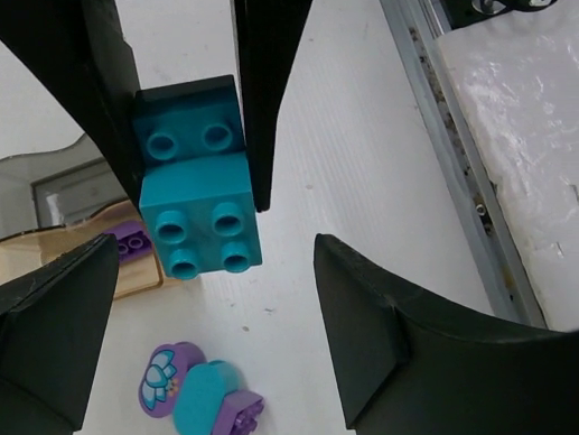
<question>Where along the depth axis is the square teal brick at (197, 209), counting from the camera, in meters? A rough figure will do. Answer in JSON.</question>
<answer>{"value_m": 0.12}</answer>
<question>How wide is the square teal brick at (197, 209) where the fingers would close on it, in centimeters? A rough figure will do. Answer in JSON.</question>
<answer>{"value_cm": 3}</answer>
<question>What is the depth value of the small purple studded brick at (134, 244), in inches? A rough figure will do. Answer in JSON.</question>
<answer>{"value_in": 16}</answer>
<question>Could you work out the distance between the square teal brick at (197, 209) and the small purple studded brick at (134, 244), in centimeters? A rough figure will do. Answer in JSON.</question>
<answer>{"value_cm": 31}</answer>
